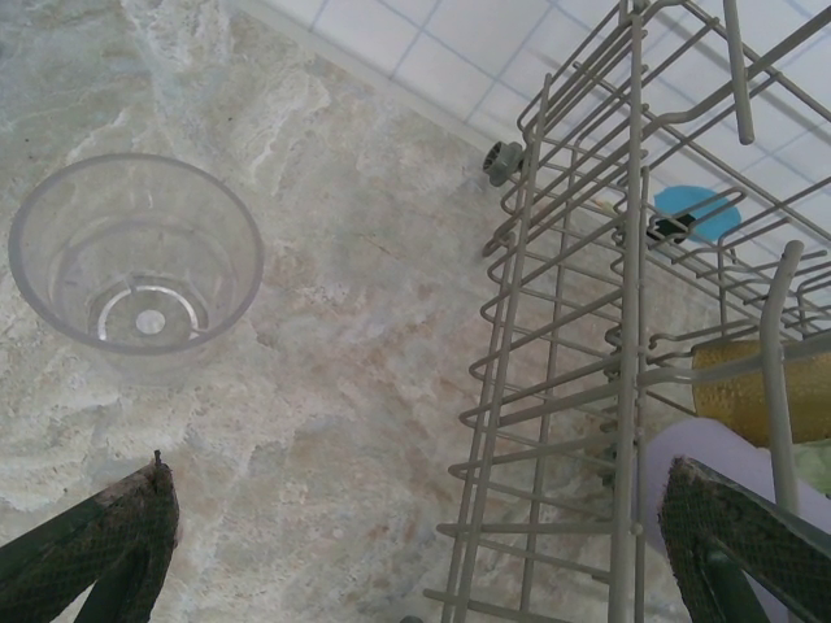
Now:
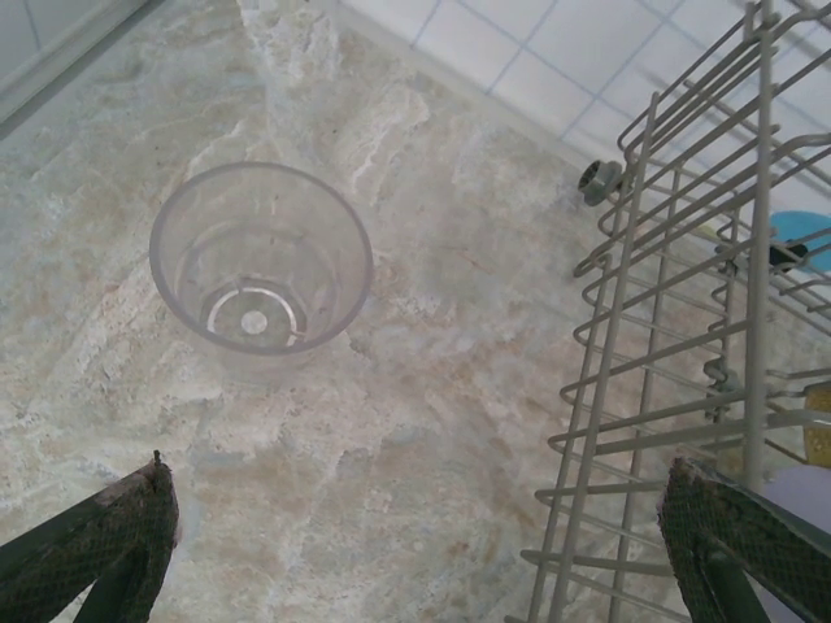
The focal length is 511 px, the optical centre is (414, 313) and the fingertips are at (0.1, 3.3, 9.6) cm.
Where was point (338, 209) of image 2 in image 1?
[226, 201]
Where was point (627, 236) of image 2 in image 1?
[524, 214]
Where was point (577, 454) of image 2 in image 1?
[486, 427]
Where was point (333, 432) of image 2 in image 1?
[242, 428]
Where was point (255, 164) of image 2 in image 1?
[135, 155]
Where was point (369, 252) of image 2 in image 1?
[260, 243]
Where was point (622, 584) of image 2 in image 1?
[535, 546]
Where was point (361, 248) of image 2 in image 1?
[252, 239]
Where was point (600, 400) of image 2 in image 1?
[502, 373]
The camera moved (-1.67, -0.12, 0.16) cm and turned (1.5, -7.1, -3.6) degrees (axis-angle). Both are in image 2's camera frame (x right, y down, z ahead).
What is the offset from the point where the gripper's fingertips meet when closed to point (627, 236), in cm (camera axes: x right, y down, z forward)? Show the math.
In image 1: (524, 214)
Lens distortion: small, but the parallax is too slight for a reliable depth
Depth by eye ≈ 28.1 cm
Right of the camera = (x - centre x) * depth / focal length = (627 - 414) * 28.1 / 511 = 11.7 cm
Down from the camera = (y - centre y) * depth / focal length = (236 - 313) * 28.1 / 511 = -4.2 cm
From the fingertips = (right, down, depth) - fingertips = (11.7, -4.2, 28.1) - (0.1, 3.3, 9.6) = (11.6, -7.5, 18.5) cm
Would the fingertips close on that exact spot? no
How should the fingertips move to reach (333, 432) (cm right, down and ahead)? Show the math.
In image 1: (242, 428)
Lens distortion: small
Without the rotation = (242, 428) rotated by (-1.5, 7.1, 3.6) degrees = (302, 429)
Parallax in x = 302 - 333 = -31 px
Pixels from centre = 302 - 414 = -112 px
Depth = (focal length * move right - pixels from centre * move ahead) / parallax = (511 * (-1.67) - (-112) * 0.16) / (-31) = (-853.37 - (-17.92)) / (-31) = -835.45 / (-31) = 27.0 cm
Right of the camera = (x - centre x) * depth / focal length = (333 - 414) * 27.0 / 511 = -4.3 cm
Down from the camera = (y - centre y) * depth / focal length = (432 - 313) * 27.0 / 511 = 6.3 cm
From the fingertips = (right, down, depth) - fingertips = (-4.3, 6.3, 27.0) - (0.1, 3.3, 9.6) = (-4.4, 3.0, 17.4) cm
Would the fingertips close on that exact spot? no
